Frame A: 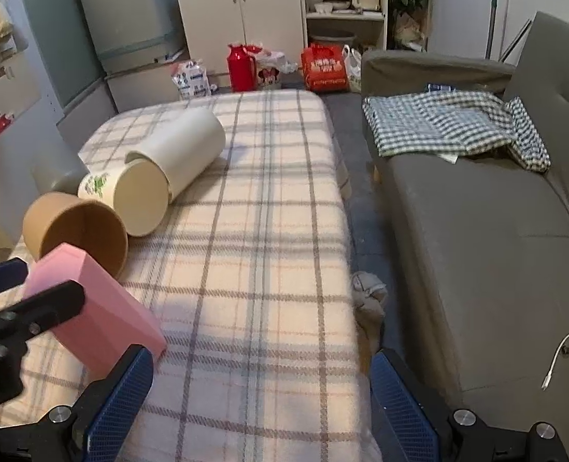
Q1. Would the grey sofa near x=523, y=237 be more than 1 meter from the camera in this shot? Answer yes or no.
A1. No

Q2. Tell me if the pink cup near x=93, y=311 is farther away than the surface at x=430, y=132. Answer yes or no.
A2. No

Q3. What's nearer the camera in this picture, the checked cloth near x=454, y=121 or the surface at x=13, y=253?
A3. surface at x=13, y=253

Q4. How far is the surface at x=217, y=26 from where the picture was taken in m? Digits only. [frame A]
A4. 1.573

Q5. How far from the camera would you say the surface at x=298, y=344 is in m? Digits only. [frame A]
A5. 0.214

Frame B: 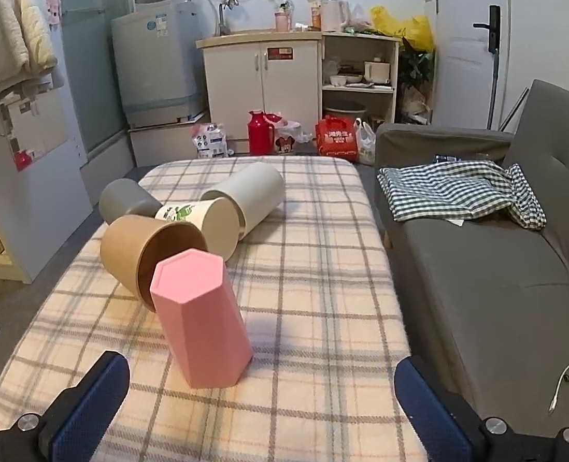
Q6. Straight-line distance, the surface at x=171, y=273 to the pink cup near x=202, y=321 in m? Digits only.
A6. 0.038

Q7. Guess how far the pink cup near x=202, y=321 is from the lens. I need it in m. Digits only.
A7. 0.190

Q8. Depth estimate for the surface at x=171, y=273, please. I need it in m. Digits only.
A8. 0.199

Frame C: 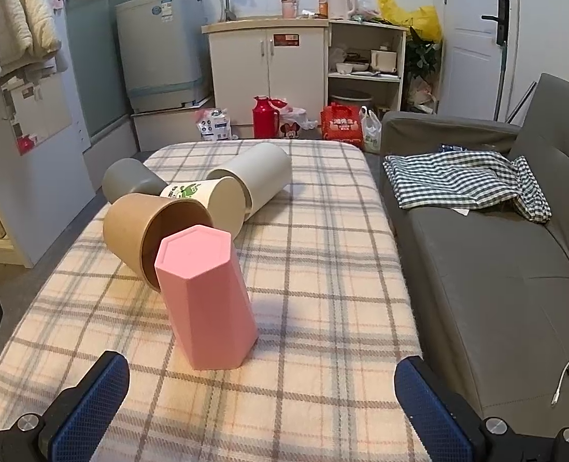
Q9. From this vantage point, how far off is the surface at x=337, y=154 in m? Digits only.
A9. 0.547

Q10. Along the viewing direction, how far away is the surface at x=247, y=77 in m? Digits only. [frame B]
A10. 1.811

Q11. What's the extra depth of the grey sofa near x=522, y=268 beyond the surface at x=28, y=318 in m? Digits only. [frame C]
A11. 0.343

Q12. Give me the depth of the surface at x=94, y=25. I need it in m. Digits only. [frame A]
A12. 1.390

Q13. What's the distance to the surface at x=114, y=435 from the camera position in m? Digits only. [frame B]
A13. 0.182

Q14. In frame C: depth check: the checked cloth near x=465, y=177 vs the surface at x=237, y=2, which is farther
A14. surface at x=237, y=2

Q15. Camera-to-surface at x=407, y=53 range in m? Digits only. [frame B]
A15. 1.740

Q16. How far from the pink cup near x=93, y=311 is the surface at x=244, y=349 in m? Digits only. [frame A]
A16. 0.110

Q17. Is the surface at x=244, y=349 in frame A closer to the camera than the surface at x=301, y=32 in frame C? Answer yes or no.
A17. Yes

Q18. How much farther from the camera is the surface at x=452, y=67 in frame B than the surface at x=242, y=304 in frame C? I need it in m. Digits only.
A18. 1.339

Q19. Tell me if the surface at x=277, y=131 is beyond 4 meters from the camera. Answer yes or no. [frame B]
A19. No

